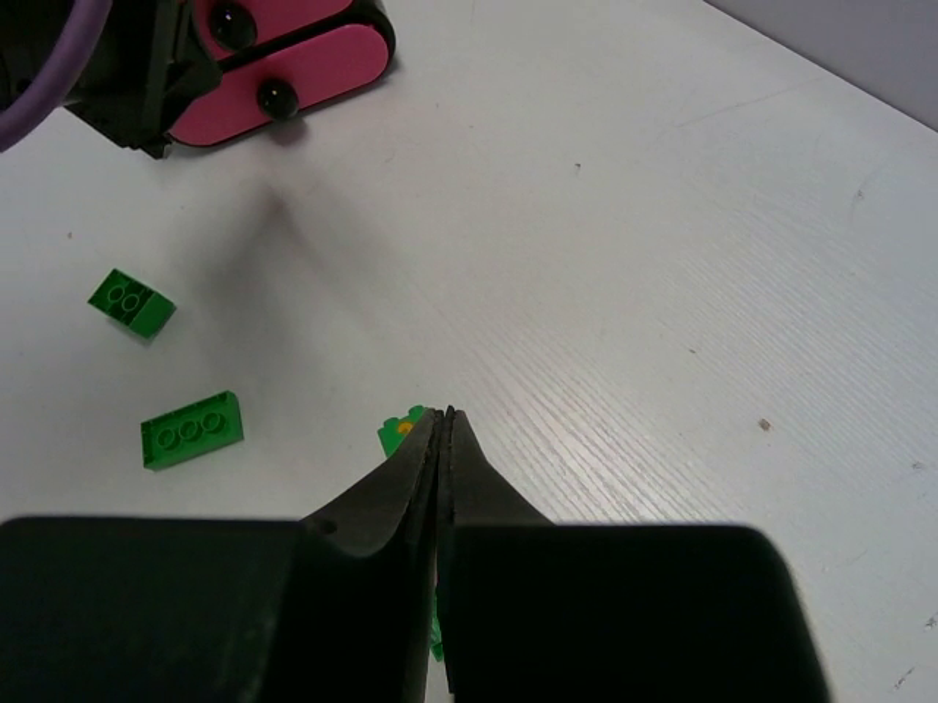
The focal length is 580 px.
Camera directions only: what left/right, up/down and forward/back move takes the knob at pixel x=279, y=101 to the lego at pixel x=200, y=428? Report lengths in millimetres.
33 millimeters to the left, 235 millimeters down, 54 millimeters back
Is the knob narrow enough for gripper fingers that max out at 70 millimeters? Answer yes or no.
Yes
